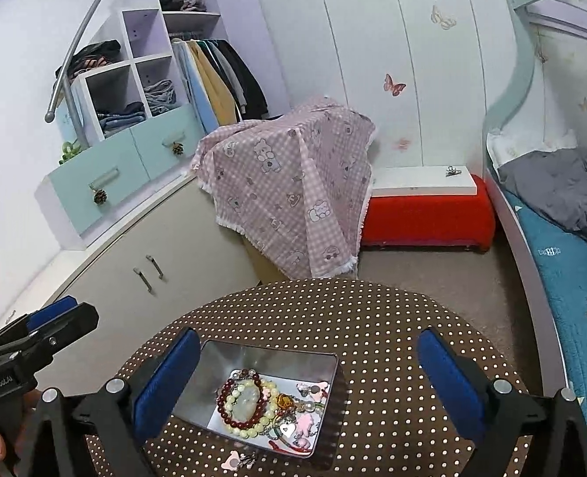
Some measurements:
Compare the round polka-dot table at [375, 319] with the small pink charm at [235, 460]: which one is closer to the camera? The small pink charm.
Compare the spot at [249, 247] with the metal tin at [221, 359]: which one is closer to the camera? The metal tin at [221, 359].
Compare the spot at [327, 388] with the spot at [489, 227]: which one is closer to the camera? The spot at [327, 388].
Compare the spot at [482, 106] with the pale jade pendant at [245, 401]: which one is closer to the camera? The pale jade pendant at [245, 401].
